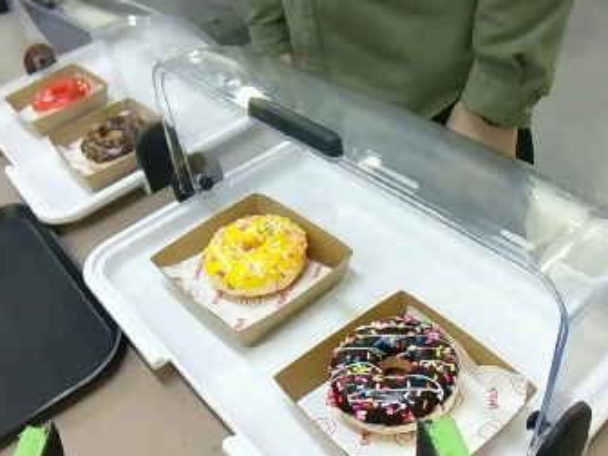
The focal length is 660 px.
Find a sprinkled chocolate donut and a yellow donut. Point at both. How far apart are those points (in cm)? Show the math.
Sprinkled chocolate donut: pixel (395, 370), depth ~ 44.0 cm
Yellow donut: pixel (254, 257), depth ~ 56.6 cm
Difference in the image plane ~ 12.5 cm
Depth difference = 56.6 - 44.0 = 12.6 cm
Total distance = sqrt(difference in the image plane**2 + depth difference**2) = sqrt(12.5**2 + 12.6**2) = 17.7 cm
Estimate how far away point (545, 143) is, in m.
2.024
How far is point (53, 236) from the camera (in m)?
0.691
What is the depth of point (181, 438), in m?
0.478
